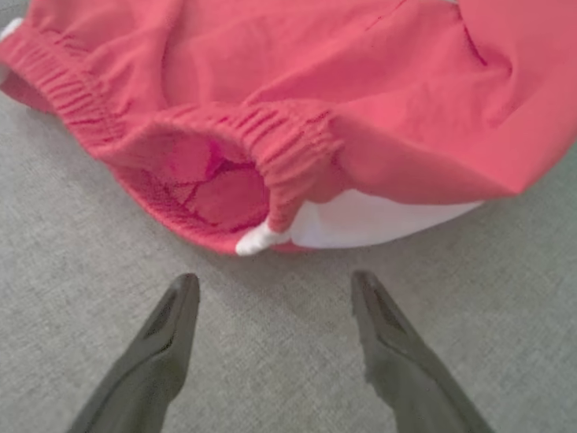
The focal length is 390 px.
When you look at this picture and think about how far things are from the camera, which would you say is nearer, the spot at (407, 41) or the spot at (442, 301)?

spot at (442, 301)

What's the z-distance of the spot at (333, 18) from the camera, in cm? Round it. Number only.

22

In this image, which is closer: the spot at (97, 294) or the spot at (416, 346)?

spot at (416, 346)

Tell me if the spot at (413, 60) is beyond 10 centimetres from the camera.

Yes

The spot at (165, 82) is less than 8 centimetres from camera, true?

No

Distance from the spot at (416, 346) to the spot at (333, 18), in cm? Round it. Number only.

19

